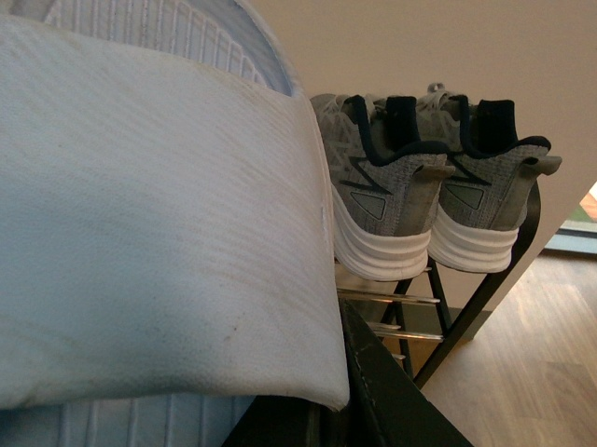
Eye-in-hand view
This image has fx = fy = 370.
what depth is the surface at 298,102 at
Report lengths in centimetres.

around 9.7 cm

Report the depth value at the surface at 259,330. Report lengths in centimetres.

around 6.2 cm

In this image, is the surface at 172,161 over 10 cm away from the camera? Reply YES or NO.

NO

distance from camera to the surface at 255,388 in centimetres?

around 6.0 cm

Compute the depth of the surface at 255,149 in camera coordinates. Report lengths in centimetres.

around 7.4 cm

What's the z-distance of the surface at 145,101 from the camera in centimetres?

around 6.8 cm

